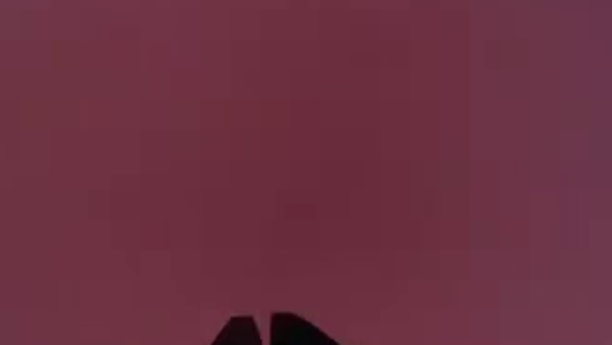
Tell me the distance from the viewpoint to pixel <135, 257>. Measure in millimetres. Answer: 120 mm
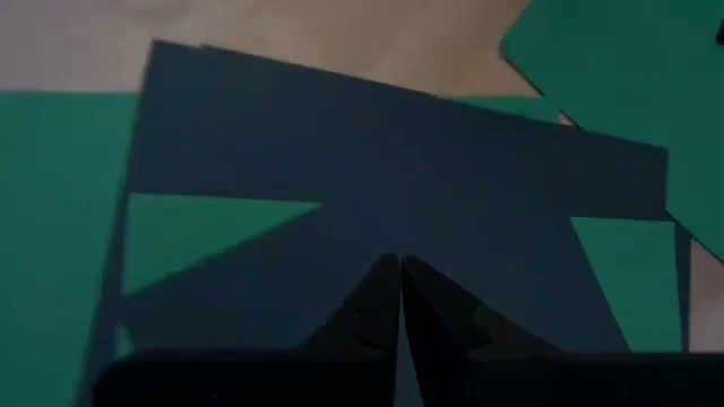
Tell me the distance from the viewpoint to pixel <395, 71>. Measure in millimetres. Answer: 204 mm
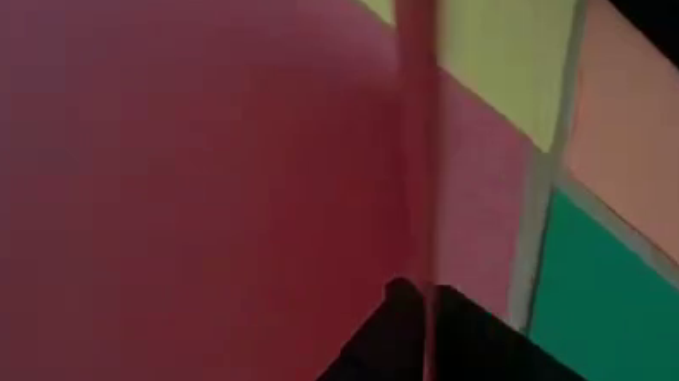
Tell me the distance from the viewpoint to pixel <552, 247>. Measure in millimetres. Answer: 302 mm
